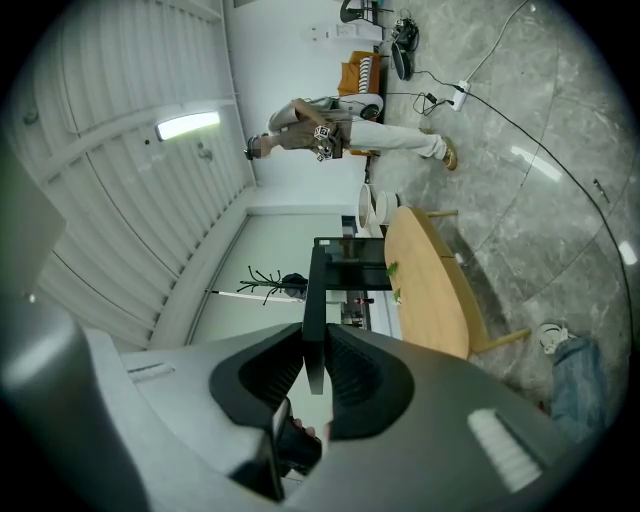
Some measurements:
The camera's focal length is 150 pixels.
Prompt: What is the distance between the camera and the point at x=236, y=201? Answer in m. Leave out the unit.
Response: 3.02

Prompt: the point at x=184, y=179 further than 4.1 m from cam
Answer yes or no.
Response: No

Prompt: Guess how far the point at x=352, y=138 is from the lens. Answer in m. Leave out the unit.
Response: 0.95

Prompt: The point at x=208, y=200 and the point at x=413, y=332: which one is nearer to the camera?
Response: point at x=413, y=332

